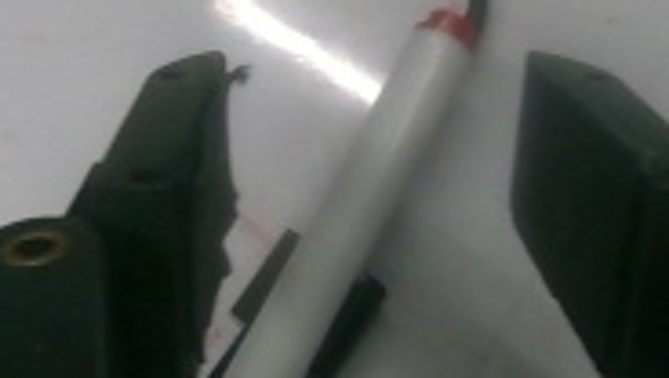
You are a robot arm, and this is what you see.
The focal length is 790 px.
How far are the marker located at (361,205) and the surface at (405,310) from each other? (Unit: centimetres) 1.8 cm.
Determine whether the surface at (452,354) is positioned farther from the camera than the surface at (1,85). No.
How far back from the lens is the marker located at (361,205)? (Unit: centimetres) 13.0 cm.
